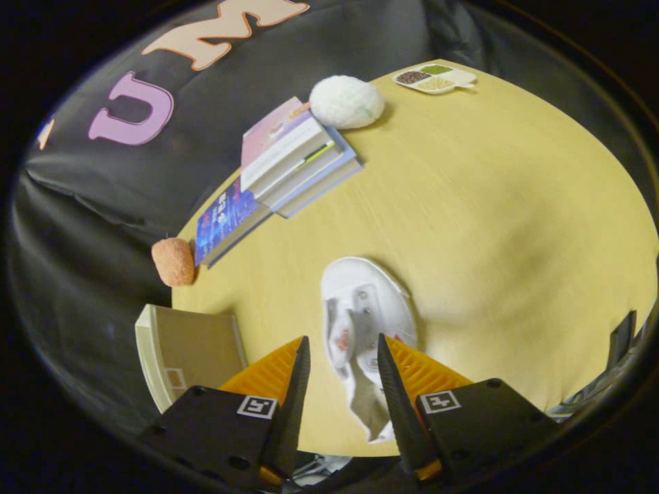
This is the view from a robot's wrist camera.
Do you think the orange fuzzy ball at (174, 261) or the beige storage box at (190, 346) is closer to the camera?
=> Between the orange fuzzy ball at (174, 261) and the beige storage box at (190, 346), the one that comes first in depth is the beige storage box.
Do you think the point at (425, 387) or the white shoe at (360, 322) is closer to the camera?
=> Between the point at (425, 387) and the white shoe at (360, 322), the one that comes first in depth is the point at (425, 387).
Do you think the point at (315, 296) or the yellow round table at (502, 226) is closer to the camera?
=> Between the point at (315, 296) and the yellow round table at (502, 226), the one that comes first in depth is the yellow round table at (502, 226).
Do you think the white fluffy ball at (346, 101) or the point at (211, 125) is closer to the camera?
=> Between the white fluffy ball at (346, 101) and the point at (211, 125), the one that comes first in depth is the white fluffy ball at (346, 101).
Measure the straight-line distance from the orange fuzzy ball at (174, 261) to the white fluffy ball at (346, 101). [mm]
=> The segment joining the orange fuzzy ball at (174, 261) and the white fluffy ball at (346, 101) has a length of 581 mm.
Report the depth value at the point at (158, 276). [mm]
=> The range from the camera to the point at (158, 276) is 706 mm.
